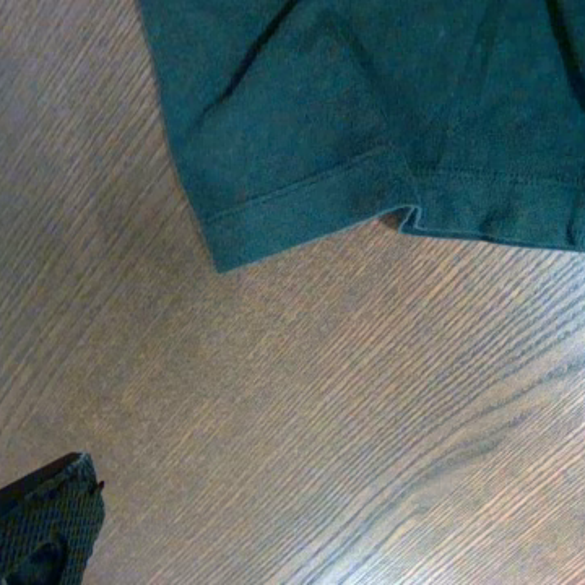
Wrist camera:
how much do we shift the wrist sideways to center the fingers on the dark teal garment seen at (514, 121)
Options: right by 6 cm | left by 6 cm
right by 6 cm
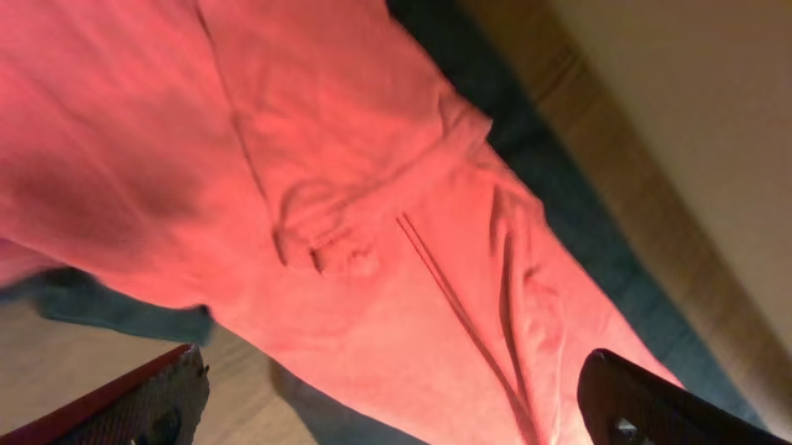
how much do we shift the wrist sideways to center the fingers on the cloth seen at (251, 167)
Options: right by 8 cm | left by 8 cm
left by 8 cm
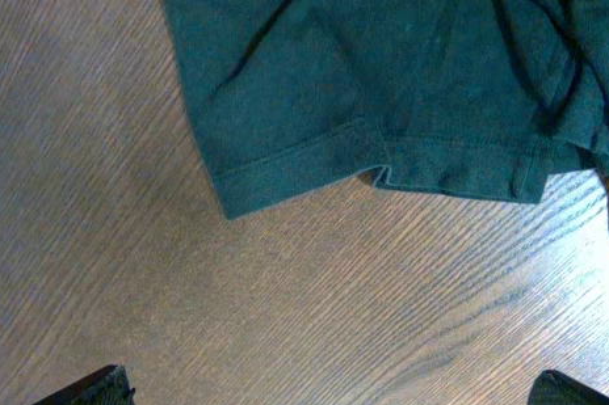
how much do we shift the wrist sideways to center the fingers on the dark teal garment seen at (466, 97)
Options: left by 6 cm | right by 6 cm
right by 6 cm
